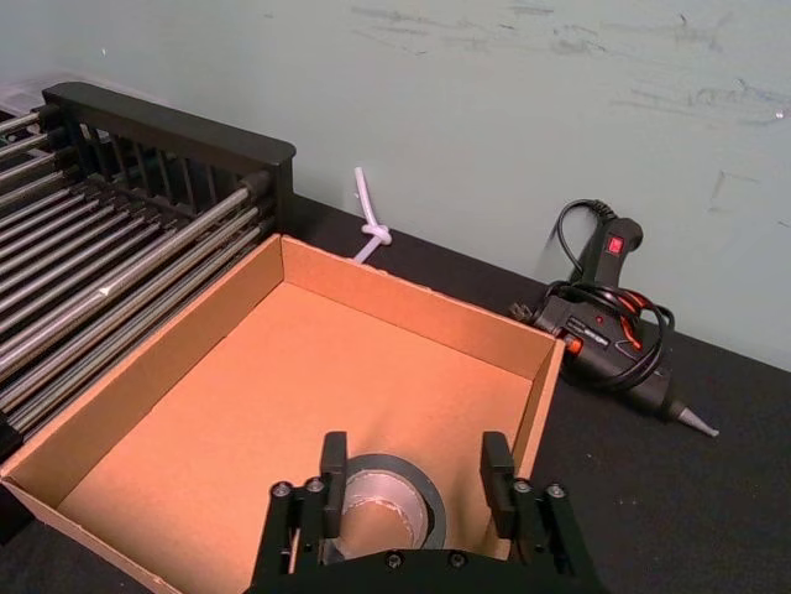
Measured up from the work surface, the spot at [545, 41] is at 16.3 cm.
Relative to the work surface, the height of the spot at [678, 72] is 16.2 cm.
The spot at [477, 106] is 11.5 cm above the work surface.
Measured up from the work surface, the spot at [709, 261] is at 5.5 cm.
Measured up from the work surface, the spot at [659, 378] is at 2.4 cm.
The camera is 23.5 cm above the work surface.
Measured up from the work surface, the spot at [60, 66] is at 4.7 cm.
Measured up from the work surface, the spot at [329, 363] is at 0.0 cm.
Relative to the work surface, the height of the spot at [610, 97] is 14.1 cm.
